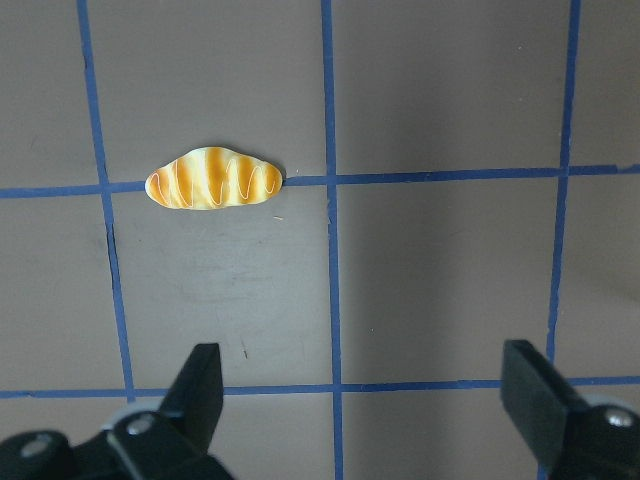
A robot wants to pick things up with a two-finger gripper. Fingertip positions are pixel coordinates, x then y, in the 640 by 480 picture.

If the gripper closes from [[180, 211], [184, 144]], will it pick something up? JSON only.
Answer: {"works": true}

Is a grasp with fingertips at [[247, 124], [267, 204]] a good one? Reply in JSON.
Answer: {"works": false, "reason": "off_balance"}

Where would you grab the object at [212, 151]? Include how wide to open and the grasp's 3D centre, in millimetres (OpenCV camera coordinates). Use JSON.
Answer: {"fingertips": [[209, 136], [223, 215]], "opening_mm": 82, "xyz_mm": [-115, -63, 483]}

